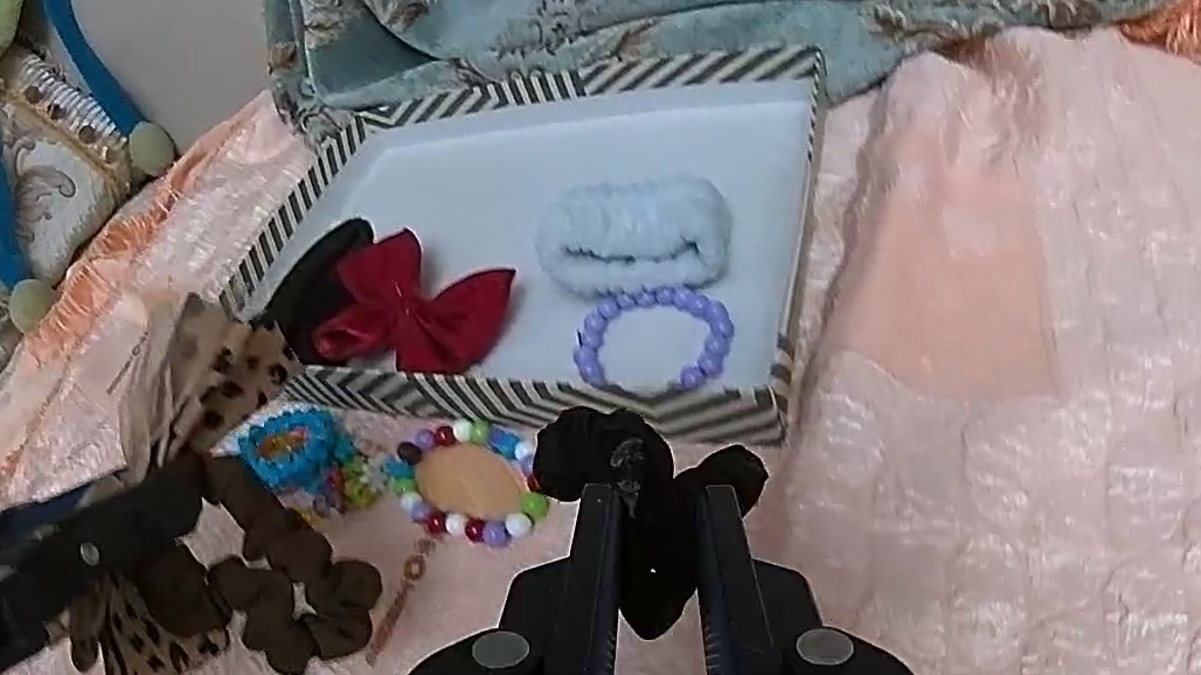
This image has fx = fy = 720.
<question>which is nearer, the black scrunchie at (651, 580) or the red bow at (444, 333)
A. the black scrunchie
B. the red bow</question>
<answer>A</answer>
<question>Tell me the actual length of the pale blue scrunchie at (606, 238).
A. 12.5 centimetres
B. 8.4 centimetres</question>
<answer>B</answer>
<question>How far is the pale blue scrunchie at (606, 238) from where the picture was taken?
A. 107.4 centimetres
B. 57.3 centimetres
C. 30.6 centimetres
D. 16.4 centimetres</question>
<answer>C</answer>
<question>camera to the striped box at (755, 417) distance pls
A. 51.5 centimetres
B. 109.3 centimetres
C. 24.3 centimetres</question>
<answer>C</answer>
